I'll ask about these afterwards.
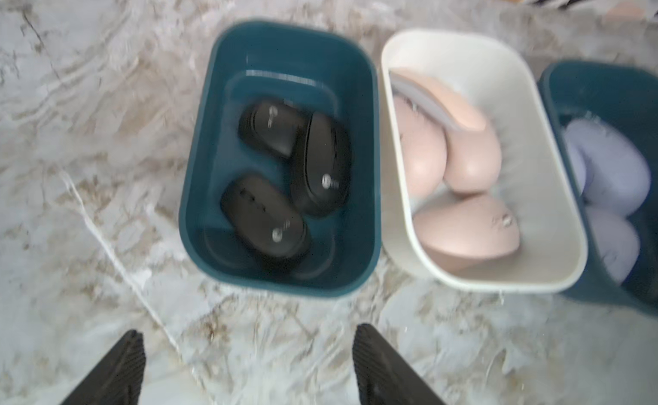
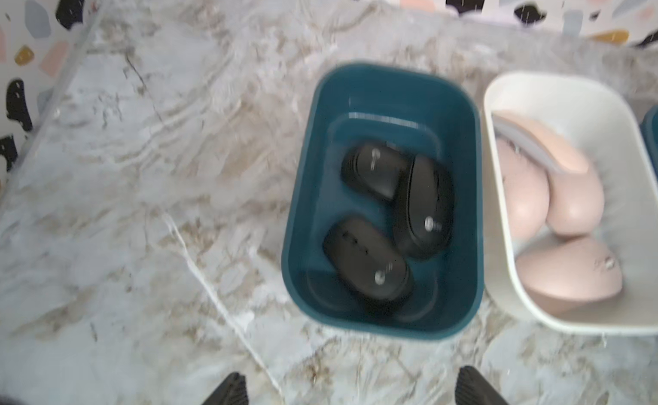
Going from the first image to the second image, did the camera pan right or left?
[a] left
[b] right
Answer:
a
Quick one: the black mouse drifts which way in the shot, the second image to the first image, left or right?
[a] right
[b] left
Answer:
b
